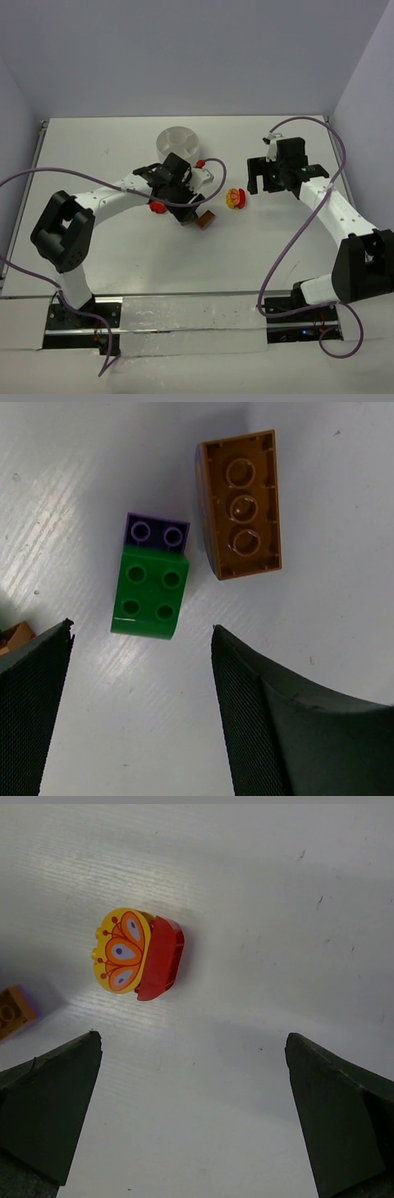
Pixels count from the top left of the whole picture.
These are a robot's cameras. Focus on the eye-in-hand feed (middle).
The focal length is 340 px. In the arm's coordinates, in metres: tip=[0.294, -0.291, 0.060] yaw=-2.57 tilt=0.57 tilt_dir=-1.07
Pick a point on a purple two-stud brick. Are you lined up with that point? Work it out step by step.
Purple two-stud brick: pixel (157, 533)
Spot straight below the gripper: (139, 616)
Offset right in the picture ≈ 0.009 m
Offset up in the picture ≈ 0.037 m
Picture right, in the arm's axes = (cos(yaw), sin(yaw)) = (cos(-2.57), sin(-2.57)) = (-0.841, -0.541)
Picture up, in the arm's axes = (-sin(yaw), cos(yaw)) = (0.541, -0.841)
Move = offset right × picture right + offset up × picture up = 0.009 × (-0.841, -0.541) + 0.037 × (0.541, -0.841) = (0.012, -0.036) m
Goal = tip + move = (0.294, -0.291) + (0.012, -0.036) = (0.306, -0.327) m
Length of the move = √(0.012² + (-0.036)²) = 0.038 m
Lined up (within 0.02 m)? 0.038 ≥ 0.02, so no
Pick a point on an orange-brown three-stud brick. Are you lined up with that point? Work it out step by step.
Orange-brown three-stud brick: pixel (241, 505)
Spot straight below the gripper: (139, 616)
Offset right in the picture ≈ 0.047 m
Offset up in the picture ≈ 0.052 m
Picture right, in the arm's axes = (cos(yaw), sin(yaw)) = (cos(-2.57), sin(-2.57)) = (-0.841, -0.541)
Picture up, in the arm's axes = (-sin(yaw), cos(yaw)) = (0.541, -0.841)
Move = offset right × picture right + offset up × picture up = 0.047 × (-0.841, -0.541) + 0.052 × (0.541, -0.841) = (-0.011, -0.069) m
Goal = tip + move = (0.294, -0.291) + (-0.011, -0.069) = (0.283, -0.360) m
Length of the move = √((-0.011)² + (-0.069)²) = 0.070 m
Lined up (within 0.02 m)? 0.070 ≥ 0.02, so no
